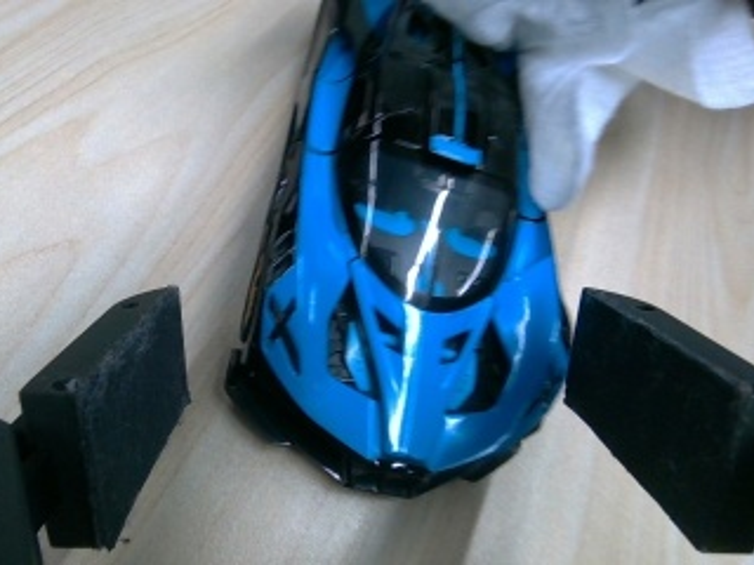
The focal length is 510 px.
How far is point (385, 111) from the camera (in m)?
0.113
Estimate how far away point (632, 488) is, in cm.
12.0
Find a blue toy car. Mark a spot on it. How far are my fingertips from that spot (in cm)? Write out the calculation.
Where the fingertips would meet: pixel (375, 316), depth ~ 11.4 cm
Blue toy car: pixel (397, 370), depth ~ 9.7 cm
Ahead = object depth - fingertip depth = 9.7 - 11.4 = -1.7 cm
Right of the fingertips ~ 0.3 cm
Down from the fingertips ~ 0.9 cm
Distance = sqrt(ahead**2 + right**2 + down**2) = sqrt((-1.7)**2 + 0.3**2 + 0.9**2) = 1.9 cm
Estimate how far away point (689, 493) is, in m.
0.068
